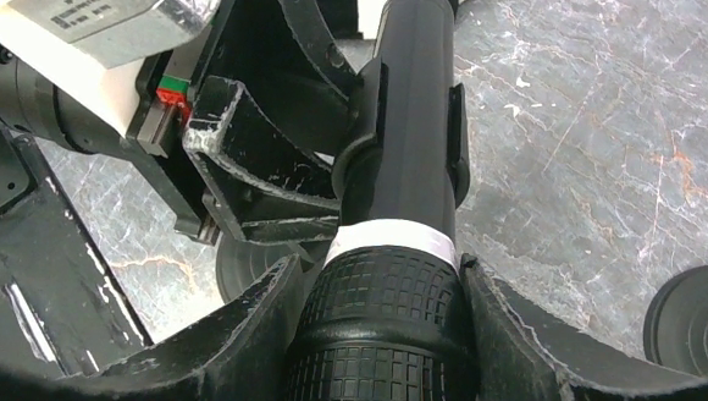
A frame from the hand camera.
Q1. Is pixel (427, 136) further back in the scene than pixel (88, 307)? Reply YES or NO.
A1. NO

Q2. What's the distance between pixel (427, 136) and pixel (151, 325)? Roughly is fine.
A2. ~32 cm

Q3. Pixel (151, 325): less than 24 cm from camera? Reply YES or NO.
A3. NO

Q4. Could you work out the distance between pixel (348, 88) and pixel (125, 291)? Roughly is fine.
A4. ~30 cm

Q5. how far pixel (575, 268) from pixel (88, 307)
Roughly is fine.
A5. ~37 cm

